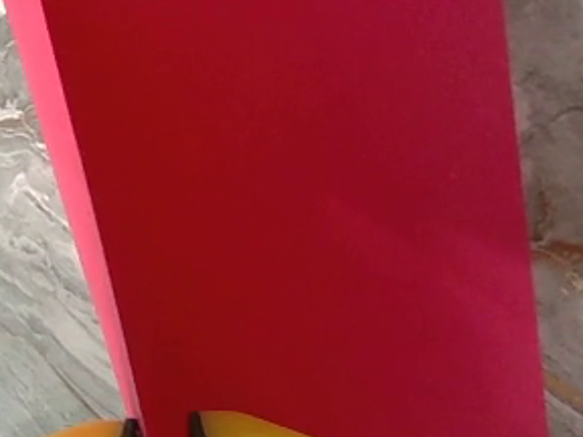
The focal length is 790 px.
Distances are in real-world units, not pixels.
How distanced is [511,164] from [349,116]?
2.0 centimetres

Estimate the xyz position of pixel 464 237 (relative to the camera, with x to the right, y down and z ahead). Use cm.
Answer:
(2.2, 0.2, 10.6)

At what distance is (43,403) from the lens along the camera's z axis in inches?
9.02

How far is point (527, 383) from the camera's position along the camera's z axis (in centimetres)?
11.4

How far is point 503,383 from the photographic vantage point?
114mm

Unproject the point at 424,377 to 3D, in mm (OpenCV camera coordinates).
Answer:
(18, 22, 116)

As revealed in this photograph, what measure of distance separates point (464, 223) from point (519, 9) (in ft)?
0.09

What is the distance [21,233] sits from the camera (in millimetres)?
194

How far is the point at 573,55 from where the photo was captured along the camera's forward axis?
0.09 m

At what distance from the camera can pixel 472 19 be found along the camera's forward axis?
0.10m

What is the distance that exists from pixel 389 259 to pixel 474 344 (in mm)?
17

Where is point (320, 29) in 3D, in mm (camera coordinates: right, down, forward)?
(3, -23, 97)

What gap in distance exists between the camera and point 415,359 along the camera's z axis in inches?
4.51

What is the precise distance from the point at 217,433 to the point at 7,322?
0.16 metres

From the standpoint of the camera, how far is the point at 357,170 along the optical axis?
0.340 feet

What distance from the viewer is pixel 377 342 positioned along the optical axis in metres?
0.11

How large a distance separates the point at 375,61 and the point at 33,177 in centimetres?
10.8
